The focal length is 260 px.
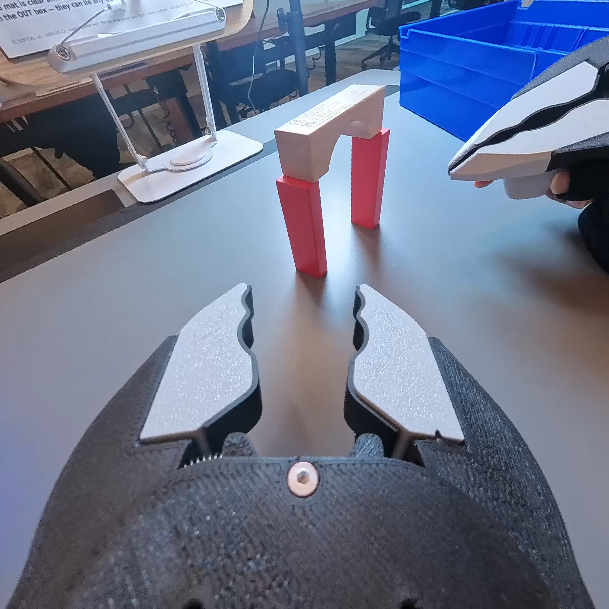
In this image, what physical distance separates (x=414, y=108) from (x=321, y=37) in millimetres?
1797

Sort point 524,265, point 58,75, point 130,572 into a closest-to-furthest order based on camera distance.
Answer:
point 130,572, point 524,265, point 58,75

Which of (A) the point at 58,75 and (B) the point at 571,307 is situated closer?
(B) the point at 571,307

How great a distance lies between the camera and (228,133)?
50.3 centimetres

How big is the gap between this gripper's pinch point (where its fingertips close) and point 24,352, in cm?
27.9

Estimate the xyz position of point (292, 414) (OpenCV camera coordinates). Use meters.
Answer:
(-0.008, 0.074, 0.172)

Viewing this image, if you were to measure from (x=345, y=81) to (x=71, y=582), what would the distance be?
0.838 meters

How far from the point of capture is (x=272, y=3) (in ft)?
10.839

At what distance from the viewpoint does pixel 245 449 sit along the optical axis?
5.8 centimetres

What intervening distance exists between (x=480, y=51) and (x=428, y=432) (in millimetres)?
431

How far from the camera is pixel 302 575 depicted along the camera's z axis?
39 mm

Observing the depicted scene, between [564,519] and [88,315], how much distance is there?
37.8cm

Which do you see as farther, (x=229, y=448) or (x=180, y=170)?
(x=180, y=170)

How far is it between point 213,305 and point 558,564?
113 mm

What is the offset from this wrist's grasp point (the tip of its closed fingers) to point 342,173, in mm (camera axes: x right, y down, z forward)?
(53, -175, 214)

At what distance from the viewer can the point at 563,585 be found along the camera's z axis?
4.1 cm

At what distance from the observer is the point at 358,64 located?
3.550m

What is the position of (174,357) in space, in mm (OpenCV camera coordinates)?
(-42, 17, 82)

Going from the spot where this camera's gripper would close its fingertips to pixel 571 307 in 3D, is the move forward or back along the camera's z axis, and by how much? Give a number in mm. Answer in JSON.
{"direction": "forward", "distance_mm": 47}

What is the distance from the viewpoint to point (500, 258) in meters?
0.229

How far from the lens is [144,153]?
100.49 inches

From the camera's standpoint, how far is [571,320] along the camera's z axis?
18.5 centimetres

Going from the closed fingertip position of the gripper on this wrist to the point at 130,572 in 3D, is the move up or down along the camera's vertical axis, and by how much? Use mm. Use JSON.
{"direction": "down", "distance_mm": 50}

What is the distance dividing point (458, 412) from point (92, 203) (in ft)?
1.775

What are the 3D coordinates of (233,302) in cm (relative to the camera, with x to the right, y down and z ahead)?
(-3.0, -0.1, 11.0)

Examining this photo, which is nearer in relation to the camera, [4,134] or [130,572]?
[130,572]

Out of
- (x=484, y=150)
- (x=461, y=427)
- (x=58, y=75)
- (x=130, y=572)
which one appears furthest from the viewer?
(x=58, y=75)
